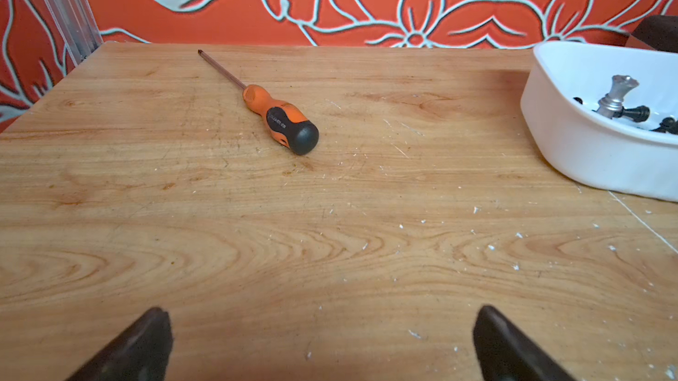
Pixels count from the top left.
Prompt: The white storage box at <609, 153>, relative to the gripper: left side or right side?
Response: right

Prompt: Please estimate how far the white storage box at <609, 153> lies ahead of the gripper tips along its pointing axis. Answer in centimetres. Write numbers in words.
Response: fifteen centimetres

